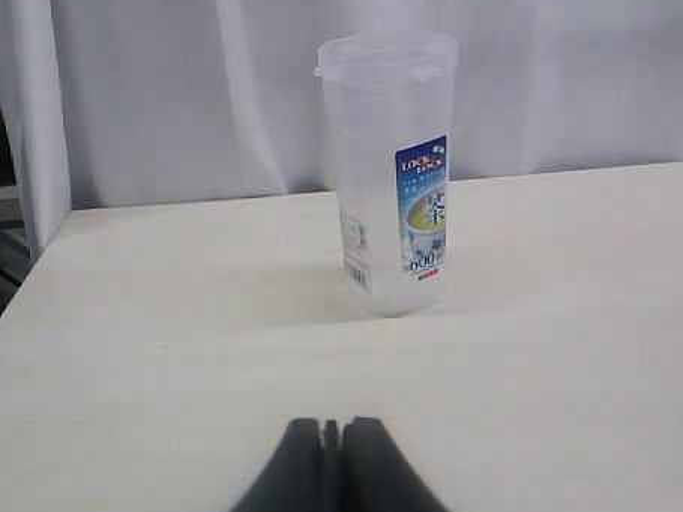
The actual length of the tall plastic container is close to 17.9 cm.
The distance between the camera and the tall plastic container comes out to 43.8 cm.
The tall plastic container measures 7.3 cm across.
